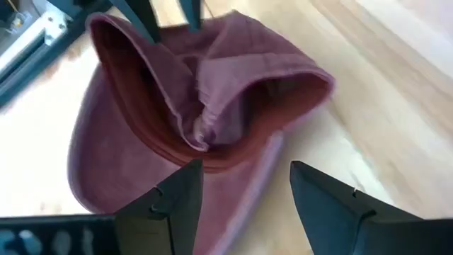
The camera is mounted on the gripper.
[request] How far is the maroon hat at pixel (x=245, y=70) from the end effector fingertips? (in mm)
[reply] Distance from the fingertips to the maroon hat at pixel (x=245, y=70): 60 mm.
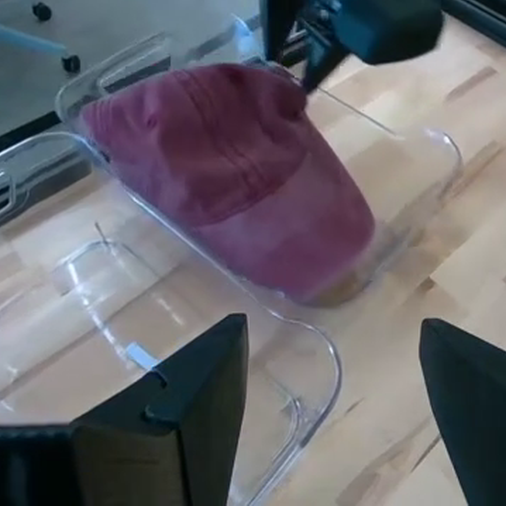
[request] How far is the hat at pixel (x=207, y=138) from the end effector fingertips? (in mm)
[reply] Distance from the fingertips to the hat at pixel (x=207, y=138): 231 mm.
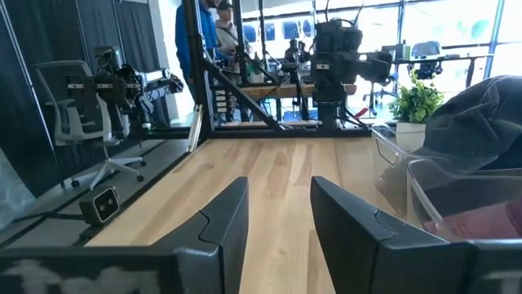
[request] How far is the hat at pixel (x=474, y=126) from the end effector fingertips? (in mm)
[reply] Distance from the fingertips to the hat at pixel (x=474, y=126): 350 mm.
